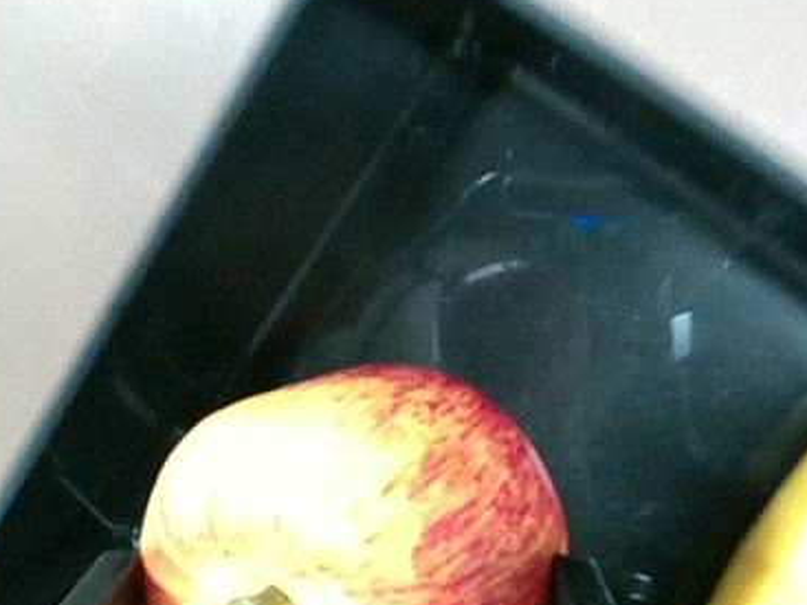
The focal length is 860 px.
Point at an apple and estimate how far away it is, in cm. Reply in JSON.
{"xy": [352, 537], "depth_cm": 12.9}
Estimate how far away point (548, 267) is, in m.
0.269
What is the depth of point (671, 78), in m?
0.255
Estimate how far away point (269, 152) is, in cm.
22.0
